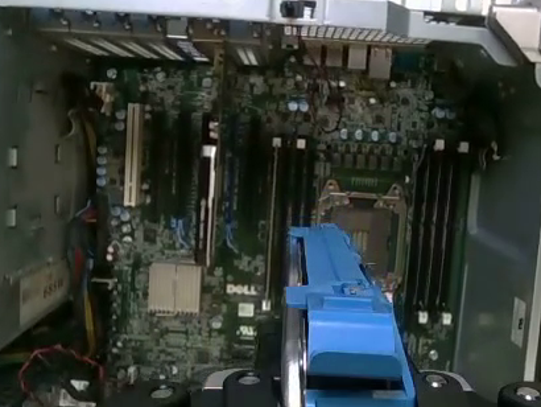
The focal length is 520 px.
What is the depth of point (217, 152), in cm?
38.3
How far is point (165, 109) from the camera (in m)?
0.45
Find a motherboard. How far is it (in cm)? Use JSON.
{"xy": [223, 153], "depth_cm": 39.6}
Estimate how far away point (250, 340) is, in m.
0.46
